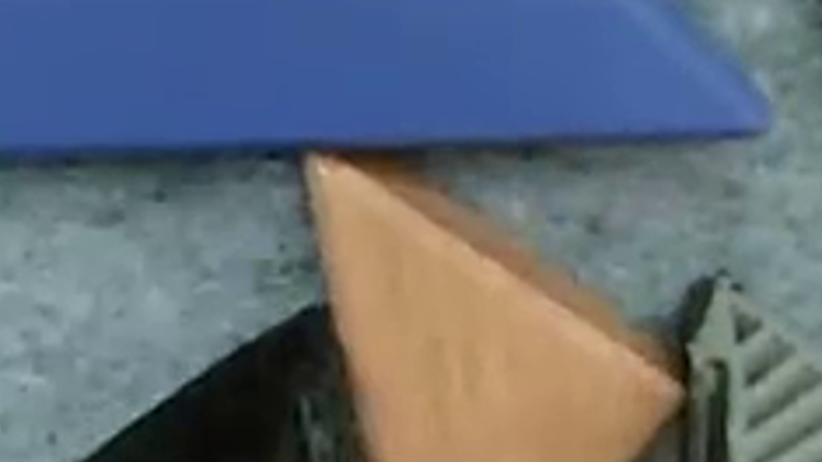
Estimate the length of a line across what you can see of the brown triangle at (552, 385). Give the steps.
Physical size ≈ 2.3 cm
Opposite edges: (354, 424), (674, 362)
Apparent size = sqrt((674 - 354)^2 + (424 - 362)^2) = 326 px
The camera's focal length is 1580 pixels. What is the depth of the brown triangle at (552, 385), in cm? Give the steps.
Distance = focal length * physical size / apparent size = 1580 * 2.3 / 326 = 11.1 cm
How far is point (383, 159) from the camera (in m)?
0.111
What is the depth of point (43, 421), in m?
0.124
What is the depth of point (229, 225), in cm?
11.7
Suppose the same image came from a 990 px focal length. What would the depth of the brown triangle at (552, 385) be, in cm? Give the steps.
Distance = focal length * physical size / apparent size = 990 * 2.3 / 326 = 7.0 cm
